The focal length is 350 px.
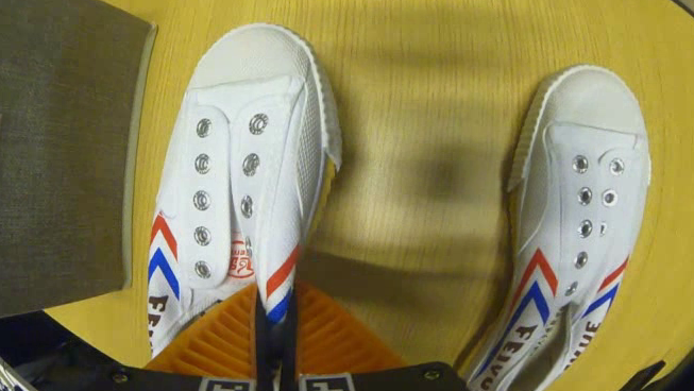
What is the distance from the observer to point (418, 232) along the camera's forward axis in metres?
0.219

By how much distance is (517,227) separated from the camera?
0.557 feet

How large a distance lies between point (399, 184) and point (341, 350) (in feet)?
0.454

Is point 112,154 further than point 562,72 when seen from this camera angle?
Yes

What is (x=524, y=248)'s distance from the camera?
157 millimetres

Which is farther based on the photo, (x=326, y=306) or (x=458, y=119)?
(x=458, y=119)

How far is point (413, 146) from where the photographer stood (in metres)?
0.213

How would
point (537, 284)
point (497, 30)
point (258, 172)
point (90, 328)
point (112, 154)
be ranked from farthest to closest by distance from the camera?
1. point (90, 328)
2. point (112, 154)
3. point (497, 30)
4. point (537, 284)
5. point (258, 172)

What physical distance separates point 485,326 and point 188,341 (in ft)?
0.646

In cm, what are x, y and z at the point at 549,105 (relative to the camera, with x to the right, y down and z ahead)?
(11.2, -4.9, 15.9)

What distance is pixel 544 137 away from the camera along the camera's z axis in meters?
0.157

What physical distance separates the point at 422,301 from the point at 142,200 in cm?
23.9

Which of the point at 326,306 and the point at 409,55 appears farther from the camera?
the point at 409,55

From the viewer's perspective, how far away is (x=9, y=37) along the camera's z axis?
0.358 ft

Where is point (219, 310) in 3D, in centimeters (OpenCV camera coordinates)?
(-4.3, 4.9, 11.4)

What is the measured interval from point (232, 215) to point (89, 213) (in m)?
0.170

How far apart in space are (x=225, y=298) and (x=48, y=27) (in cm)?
22.1

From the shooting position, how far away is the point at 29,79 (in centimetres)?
13.5

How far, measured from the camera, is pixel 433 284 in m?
0.220

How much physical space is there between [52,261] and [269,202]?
0.633 feet

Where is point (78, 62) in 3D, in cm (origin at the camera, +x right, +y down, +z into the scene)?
(-18.4, -10.2, 17.1)

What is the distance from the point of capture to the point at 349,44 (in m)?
0.213

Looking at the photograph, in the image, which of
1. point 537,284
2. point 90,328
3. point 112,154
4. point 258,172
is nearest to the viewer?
point 258,172
